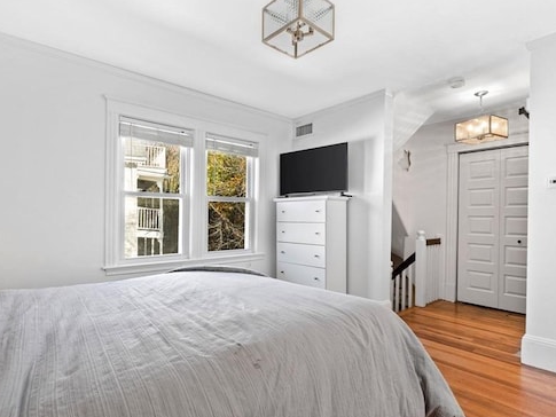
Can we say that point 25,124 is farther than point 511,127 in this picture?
No

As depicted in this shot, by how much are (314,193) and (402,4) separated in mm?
2151

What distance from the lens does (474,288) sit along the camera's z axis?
4.58 metres

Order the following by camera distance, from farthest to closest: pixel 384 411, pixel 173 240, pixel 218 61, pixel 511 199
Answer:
pixel 511 199 → pixel 173 240 → pixel 218 61 → pixel 384 411

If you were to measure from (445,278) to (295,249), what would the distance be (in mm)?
2439

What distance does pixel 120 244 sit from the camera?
2955mm

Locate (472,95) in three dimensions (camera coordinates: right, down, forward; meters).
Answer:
(2.18, -1.27, 3.93)

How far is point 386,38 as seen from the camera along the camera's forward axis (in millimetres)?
2630

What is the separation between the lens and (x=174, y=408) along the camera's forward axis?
2.47 feet

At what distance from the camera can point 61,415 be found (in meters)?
0.65

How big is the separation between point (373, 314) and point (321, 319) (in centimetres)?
28

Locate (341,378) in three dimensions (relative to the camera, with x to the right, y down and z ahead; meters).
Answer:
(0.22, 0.60, 1.14)

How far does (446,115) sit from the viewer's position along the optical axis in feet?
15.2

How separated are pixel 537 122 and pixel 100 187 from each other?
12.1 ft

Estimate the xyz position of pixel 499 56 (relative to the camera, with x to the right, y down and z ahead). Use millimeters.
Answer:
(1879, -1296, 3007)

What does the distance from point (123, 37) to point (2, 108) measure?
3.50 ft

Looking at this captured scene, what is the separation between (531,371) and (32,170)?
413cm

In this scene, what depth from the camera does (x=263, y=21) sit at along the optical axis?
6.87 feet

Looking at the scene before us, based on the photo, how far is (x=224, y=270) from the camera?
2.24m

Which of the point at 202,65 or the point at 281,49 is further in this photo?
the point at 202,65

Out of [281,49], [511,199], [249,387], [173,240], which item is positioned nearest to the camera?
[249,387]

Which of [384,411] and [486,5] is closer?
[384,411]

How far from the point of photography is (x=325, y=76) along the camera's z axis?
3.25m
